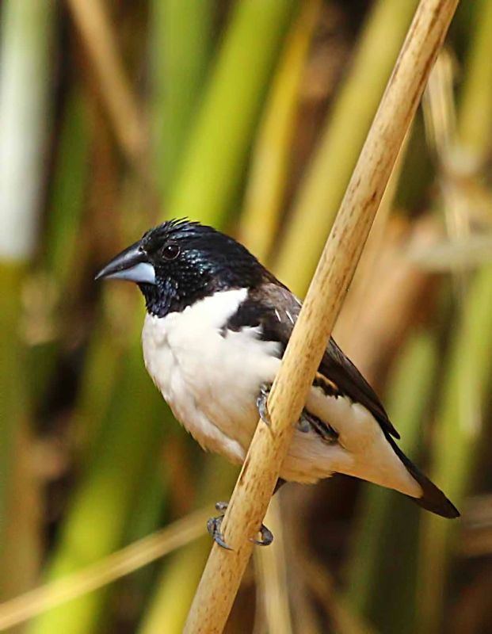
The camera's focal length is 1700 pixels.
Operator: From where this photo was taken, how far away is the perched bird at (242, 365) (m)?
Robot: 0.431m
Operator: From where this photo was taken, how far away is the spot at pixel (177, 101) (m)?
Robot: 0.533m
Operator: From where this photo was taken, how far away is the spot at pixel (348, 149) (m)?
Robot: 0.511m
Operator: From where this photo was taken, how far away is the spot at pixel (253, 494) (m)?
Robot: 0.383m
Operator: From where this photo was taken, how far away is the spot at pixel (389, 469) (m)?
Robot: 0.473m
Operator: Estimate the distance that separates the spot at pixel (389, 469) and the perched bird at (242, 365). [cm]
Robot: 6.6cm
